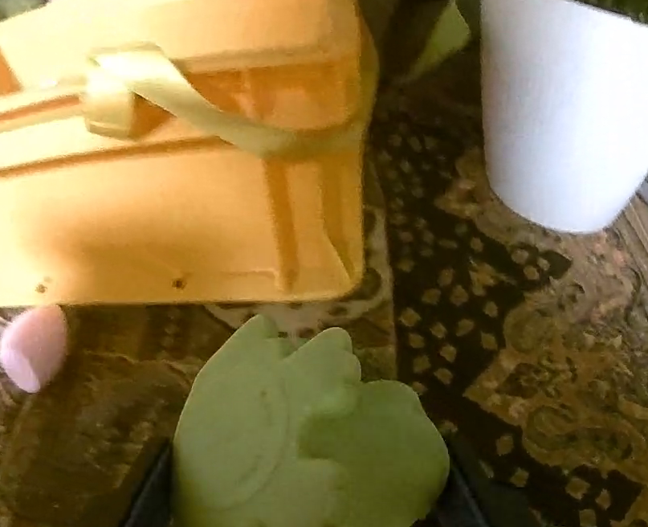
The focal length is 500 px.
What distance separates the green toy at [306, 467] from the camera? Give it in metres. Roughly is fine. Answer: 0.08
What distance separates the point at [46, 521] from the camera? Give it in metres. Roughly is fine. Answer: 0.19
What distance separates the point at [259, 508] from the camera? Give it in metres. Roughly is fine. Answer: 0.08
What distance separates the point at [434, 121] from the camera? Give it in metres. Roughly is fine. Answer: 0.39
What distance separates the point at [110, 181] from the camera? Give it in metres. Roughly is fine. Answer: 0.22
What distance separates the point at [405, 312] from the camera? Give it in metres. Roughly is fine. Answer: 0.26
